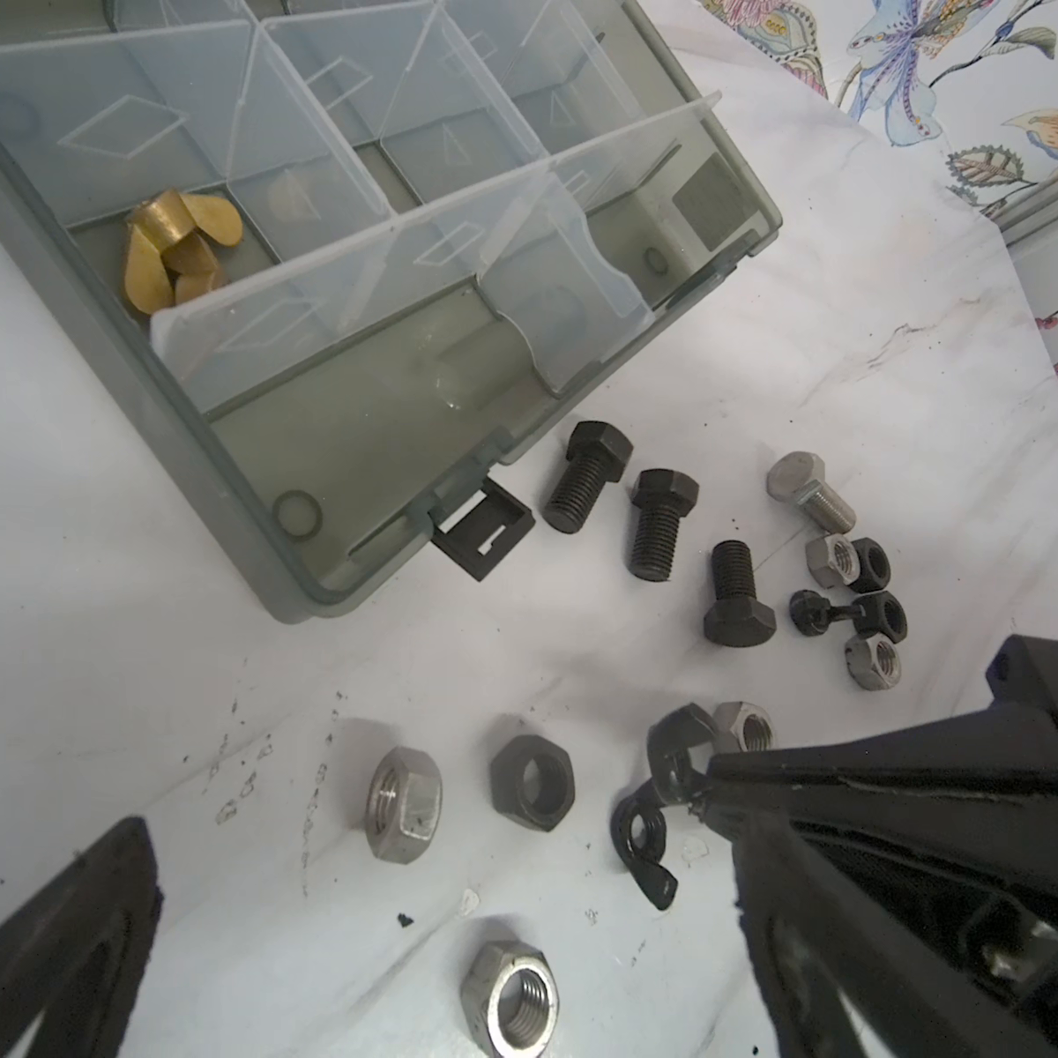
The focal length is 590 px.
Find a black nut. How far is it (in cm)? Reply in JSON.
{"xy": [537, 809], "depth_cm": 18.2}
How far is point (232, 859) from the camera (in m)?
0.151
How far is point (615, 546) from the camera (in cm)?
24.4
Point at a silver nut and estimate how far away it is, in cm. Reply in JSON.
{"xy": [507, 994], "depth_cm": 16.4}
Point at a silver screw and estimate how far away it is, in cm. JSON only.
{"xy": [795, 482], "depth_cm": 29.6}
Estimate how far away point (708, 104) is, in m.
0.277
